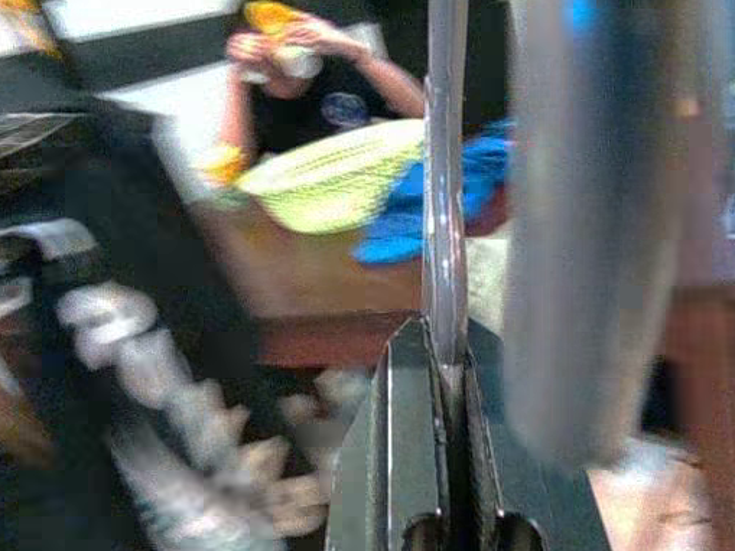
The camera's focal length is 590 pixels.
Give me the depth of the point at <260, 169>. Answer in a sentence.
The point at <260, 169> is at a depth of 94.4 centimetres.
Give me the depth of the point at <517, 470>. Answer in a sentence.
The point at <517, 470> is at a depth of 7.0 centimetres.
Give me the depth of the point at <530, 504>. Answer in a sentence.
The point at <530, 504> is at a depth of 6.7 centimetres.
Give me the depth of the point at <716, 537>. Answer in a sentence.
The point at <716, 537> is at a depth of 54.1 centimetres.
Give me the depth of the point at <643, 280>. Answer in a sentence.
The point at <643, 280> is at a depth of 6.7 centimetres.
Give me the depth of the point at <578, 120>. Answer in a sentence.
The point at <578, 120> is at a depth of 6.0 centimetres.
